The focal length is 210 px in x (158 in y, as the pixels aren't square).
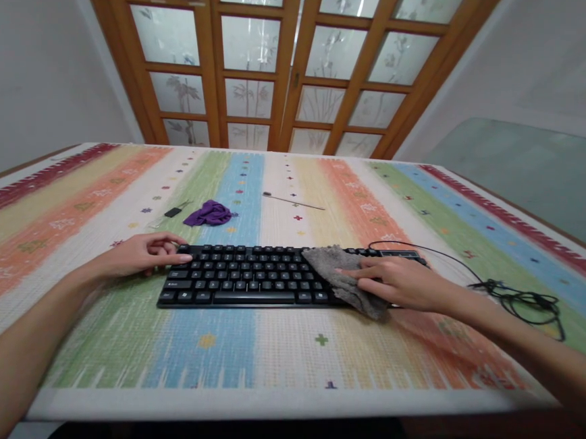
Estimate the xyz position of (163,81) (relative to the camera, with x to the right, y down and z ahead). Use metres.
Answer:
(-1.027, -1.464, 1.497)

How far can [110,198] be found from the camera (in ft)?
1.462

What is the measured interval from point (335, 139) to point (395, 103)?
59.6cm

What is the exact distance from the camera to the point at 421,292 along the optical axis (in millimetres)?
269

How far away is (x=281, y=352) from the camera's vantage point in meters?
0.268

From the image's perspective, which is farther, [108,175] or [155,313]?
[108,175]

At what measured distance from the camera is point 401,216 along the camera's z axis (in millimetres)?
571

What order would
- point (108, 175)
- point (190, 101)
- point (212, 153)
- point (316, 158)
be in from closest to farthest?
point (108, 175)
point (212, 153)
point (316, 158)
point (190, 101)

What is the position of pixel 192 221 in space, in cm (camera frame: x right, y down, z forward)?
(-21.1, 0.6, 41.6)

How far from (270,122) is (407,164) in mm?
1517

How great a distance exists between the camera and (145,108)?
158.8 centimetres

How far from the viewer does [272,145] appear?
2187 mm

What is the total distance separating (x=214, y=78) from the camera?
152.9 centimetres

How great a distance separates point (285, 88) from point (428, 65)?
109.4 cm

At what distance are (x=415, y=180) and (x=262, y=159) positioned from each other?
55.0 cm

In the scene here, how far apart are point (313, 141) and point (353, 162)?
5.121ft

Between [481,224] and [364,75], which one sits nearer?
[481,224]

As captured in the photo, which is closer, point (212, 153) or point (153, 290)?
point (153, 290)

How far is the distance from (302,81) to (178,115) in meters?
1.128

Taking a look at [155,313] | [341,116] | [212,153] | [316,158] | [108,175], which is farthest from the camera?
[341,116]

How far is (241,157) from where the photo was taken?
744mm

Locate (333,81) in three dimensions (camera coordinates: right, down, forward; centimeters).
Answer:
(32.0, -149.1, 170.8)

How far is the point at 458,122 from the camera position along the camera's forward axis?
179.3 cm
